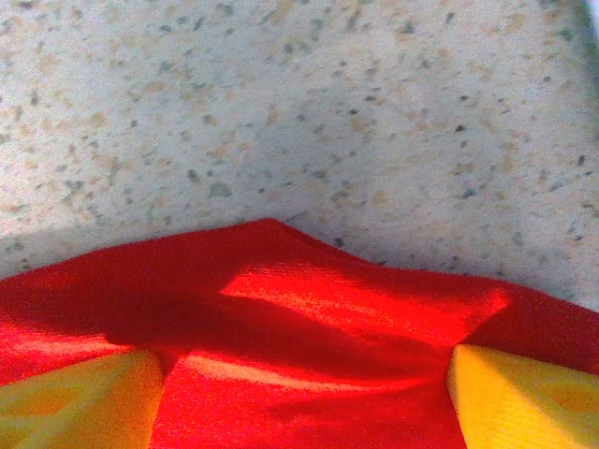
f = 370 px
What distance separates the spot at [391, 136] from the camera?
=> About 8.5 centimetres.
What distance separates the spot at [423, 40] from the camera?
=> About 8.1 centimetres.
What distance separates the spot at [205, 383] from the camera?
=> About 9.3 centimetres.
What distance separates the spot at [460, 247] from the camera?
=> About 9.1 centimetres.
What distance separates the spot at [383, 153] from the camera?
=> About 8.6 centimetres.
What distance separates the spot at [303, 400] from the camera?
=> About 9.3 centimetres.
